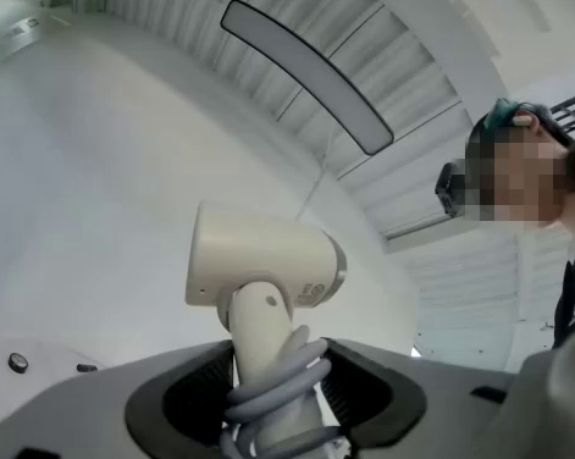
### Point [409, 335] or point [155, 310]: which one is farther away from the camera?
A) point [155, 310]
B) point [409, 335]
B

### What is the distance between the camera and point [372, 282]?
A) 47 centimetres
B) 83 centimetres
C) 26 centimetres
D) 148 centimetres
D

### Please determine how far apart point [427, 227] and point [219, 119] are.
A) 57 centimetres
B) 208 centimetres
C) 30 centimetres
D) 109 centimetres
B

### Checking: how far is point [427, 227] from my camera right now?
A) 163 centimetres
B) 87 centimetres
A

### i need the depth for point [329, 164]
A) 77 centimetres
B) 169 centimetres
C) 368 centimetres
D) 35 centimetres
B

